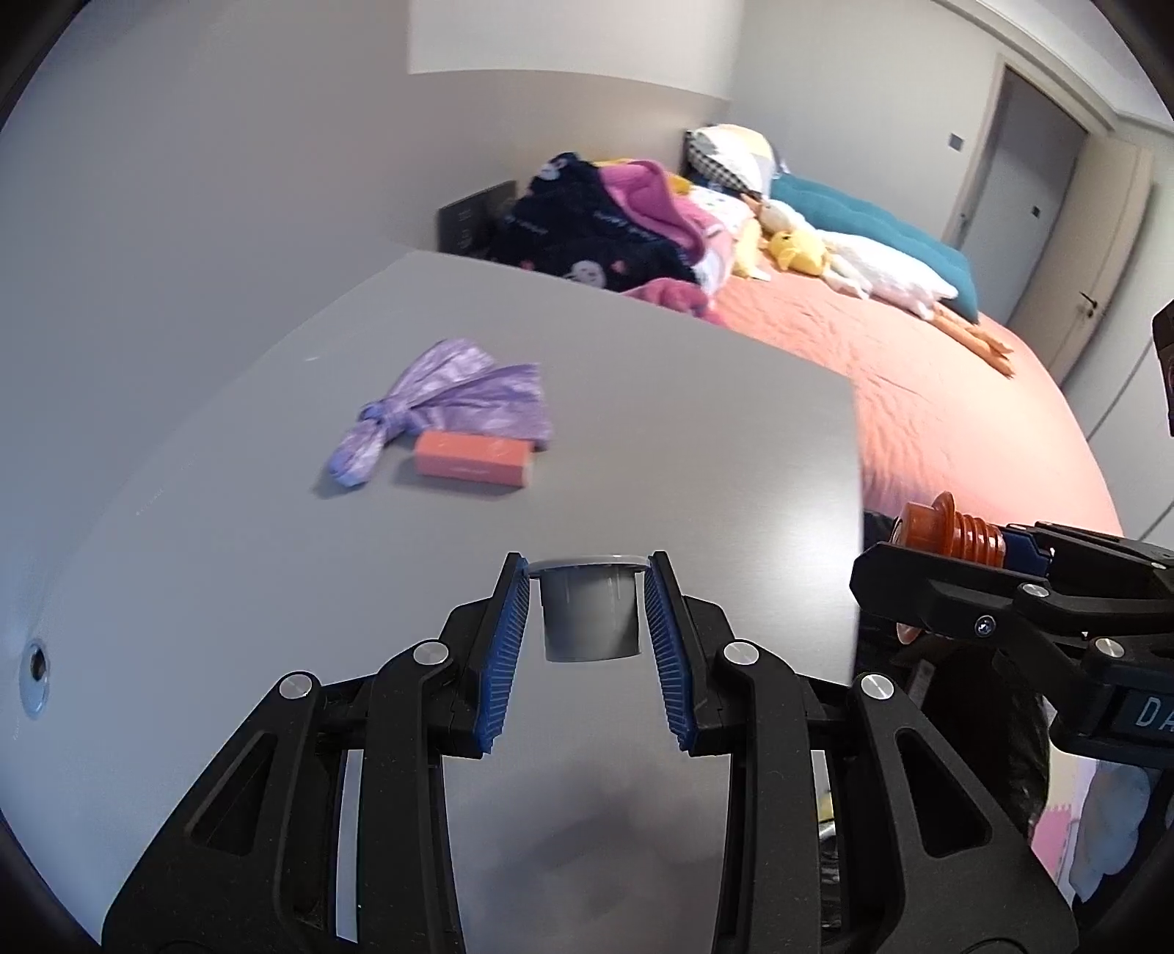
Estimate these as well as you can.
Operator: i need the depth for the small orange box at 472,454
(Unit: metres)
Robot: About 0.25 m from the camera.
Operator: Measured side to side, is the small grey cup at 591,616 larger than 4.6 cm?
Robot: No
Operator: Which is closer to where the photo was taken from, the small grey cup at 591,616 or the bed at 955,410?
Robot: Closer: the small grey cup
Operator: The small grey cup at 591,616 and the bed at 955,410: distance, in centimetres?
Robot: Straight line: 125 cm.
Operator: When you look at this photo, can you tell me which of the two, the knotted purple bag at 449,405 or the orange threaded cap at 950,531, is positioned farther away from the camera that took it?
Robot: The knotted purple bag is the farther one.
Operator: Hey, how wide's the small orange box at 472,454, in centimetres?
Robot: My estimate is 3 cm.
